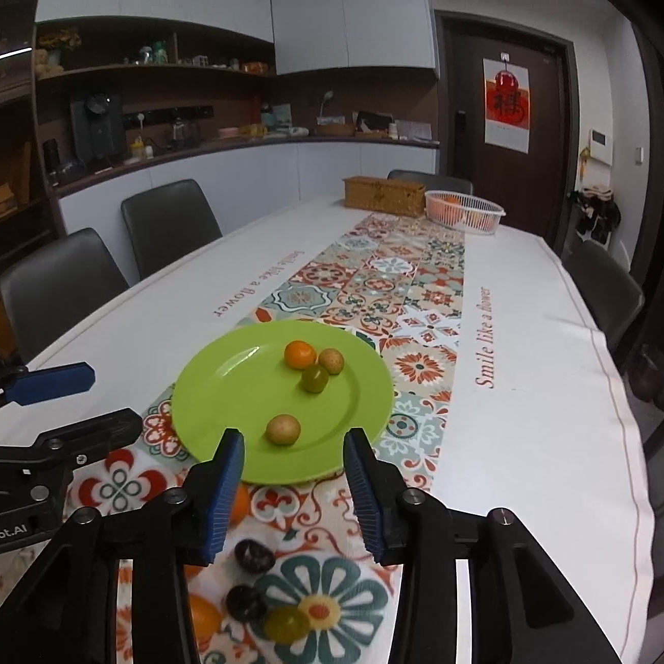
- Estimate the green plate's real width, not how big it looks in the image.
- 8.3 inches
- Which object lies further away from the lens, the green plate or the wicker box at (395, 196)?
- the wicker box
